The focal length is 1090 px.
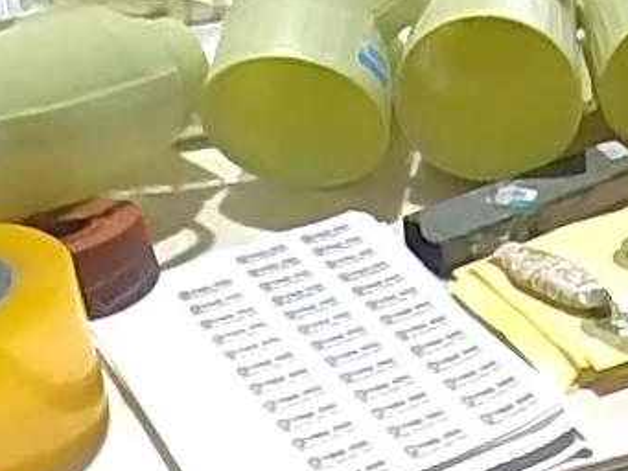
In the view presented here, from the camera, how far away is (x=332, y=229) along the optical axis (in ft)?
2.556

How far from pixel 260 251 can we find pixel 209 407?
18.0 centimetres

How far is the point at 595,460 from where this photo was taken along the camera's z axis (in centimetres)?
57.9

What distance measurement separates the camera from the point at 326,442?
0.590 meters

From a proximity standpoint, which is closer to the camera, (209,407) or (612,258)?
(209,407)

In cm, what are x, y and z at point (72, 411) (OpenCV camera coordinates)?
(-13.8, 10.4, 65.5)

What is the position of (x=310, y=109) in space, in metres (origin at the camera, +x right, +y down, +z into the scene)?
(0.000, -0.098, 0.882)

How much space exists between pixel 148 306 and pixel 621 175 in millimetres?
356

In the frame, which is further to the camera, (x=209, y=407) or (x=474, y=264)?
(x=474, y=264)

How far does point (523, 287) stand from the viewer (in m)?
0.691

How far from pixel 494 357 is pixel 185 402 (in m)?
0.180

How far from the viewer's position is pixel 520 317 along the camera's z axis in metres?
0.684

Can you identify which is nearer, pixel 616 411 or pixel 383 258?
pixel 616 411

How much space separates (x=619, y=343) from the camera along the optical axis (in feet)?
2.076

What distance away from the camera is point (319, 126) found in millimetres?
914

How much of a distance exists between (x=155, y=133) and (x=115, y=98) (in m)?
0.082

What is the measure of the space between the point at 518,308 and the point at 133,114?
0.966 ft

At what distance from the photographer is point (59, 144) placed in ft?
2.517

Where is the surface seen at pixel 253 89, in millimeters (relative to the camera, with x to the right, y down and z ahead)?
(-41, -105, 827)

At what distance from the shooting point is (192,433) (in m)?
0.604

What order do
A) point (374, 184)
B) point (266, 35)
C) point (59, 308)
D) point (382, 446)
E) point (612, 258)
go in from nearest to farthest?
point (382, 446), point (59, 308), point (612, 258), point (266, 35), point (374, 184)

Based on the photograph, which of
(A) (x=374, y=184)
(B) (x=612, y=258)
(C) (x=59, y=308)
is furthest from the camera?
(A) (x=374, y=184)

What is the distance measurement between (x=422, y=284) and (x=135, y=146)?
24.0 centimetres
